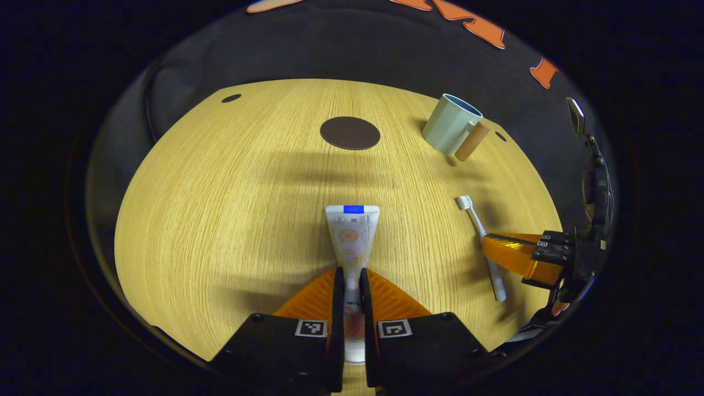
**Estimate how far from the lens the point at [342, 316] is. I need it in cm. Tell me briefly.**
Its depth is about 7.6 cm.

**How far is the cup at [449, 128] from the dark round coaster at [350, 133] in cm? Tell me briefly.**
Best guess: 16.3 cm.

**What's the depth of the cup at [449, 128] in this frame in cm? Tell me briefly.**
22.7 cm or so.

**Which of the point at [231, 246] or the dark round coaster at [350, 133] is the shorter distance from the camera? Tell me briefly.**
It's the point at [231, 246].

